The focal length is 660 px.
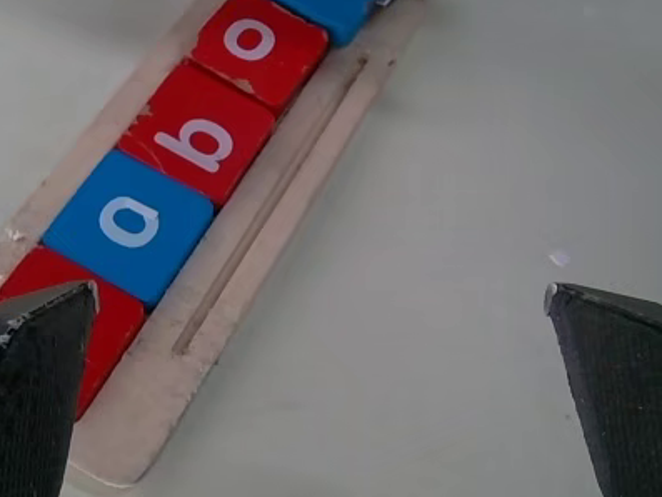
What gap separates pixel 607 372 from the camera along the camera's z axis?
8.8 centimetres

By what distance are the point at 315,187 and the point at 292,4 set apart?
5.5cm

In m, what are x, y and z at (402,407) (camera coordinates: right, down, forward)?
(0.016, 0.037, 0.153)

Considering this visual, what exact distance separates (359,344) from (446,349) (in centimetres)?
2.1

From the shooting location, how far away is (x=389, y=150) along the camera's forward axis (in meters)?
0.182

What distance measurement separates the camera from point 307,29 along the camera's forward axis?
0.185 metres

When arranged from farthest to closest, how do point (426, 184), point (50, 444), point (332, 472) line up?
point (426, 184) > point (332, 472) > point (50, 444)

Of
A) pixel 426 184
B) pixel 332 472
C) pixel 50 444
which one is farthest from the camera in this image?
pixel 426 184

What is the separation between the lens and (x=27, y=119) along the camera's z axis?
16.6cm

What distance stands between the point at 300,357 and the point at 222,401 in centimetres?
2.1

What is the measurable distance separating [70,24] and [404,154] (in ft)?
0.332

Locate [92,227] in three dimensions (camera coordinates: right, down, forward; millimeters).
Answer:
(-56, -5, 151)

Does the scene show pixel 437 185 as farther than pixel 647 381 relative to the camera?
Yes

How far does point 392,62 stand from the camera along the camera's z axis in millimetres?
193

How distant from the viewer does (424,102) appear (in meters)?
0.190

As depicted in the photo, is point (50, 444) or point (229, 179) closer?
point (50, 444)

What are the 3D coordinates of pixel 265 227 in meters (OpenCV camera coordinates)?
(-0.017, -0.005, 0.164)

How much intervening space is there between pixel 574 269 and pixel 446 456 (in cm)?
6.3

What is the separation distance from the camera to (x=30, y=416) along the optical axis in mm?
72

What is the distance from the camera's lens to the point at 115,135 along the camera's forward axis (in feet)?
0.542

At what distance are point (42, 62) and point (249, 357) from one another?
101 millimetres

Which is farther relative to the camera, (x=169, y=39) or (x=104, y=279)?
(x=169, y=39)

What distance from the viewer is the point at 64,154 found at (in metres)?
0.164
